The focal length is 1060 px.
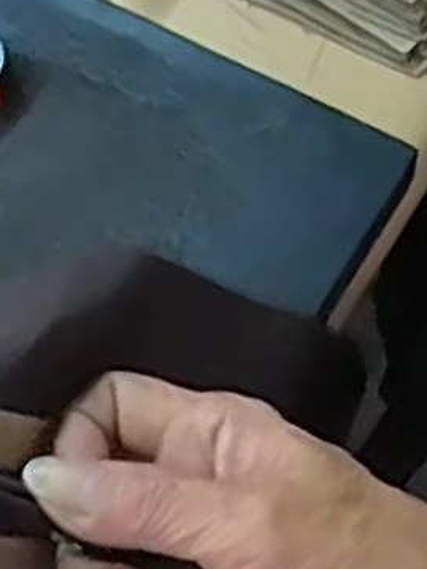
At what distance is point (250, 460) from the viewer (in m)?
0.27

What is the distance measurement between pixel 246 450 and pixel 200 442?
14 mm

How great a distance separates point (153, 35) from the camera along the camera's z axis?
43.6cm

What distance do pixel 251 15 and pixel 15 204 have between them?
15.5 centimetres

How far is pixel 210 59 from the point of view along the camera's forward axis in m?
0.43

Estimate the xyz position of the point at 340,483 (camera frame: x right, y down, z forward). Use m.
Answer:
(0.030, 0.046, 0.256)

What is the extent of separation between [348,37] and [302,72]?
0.086 feet

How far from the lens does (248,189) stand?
0.40 m

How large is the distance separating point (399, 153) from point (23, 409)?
0.20m

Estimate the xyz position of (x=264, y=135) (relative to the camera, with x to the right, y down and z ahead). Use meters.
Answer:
(0.020, -0.058, 0.414)

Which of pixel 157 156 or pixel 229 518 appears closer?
pixel 229 518

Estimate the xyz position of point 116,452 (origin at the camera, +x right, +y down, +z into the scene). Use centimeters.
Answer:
(-2.4, 4.2, 28.4)

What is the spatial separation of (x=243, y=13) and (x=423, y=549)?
299mm

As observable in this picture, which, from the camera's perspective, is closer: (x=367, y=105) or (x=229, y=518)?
(x=229, y=518)

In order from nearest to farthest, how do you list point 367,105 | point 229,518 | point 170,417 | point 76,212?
point 229,518, point 170,417, point 76,212, point 367,105

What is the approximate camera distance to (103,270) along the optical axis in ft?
0.99

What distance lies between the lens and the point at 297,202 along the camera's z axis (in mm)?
402

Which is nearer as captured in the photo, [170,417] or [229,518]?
[229,518]

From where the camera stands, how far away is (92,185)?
402mm

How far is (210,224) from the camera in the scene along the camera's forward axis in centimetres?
39.5

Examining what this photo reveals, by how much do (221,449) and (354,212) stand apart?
0.511 ft

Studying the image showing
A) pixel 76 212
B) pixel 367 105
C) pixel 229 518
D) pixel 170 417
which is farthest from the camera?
pixel 367 105

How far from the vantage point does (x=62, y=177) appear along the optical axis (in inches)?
15.88
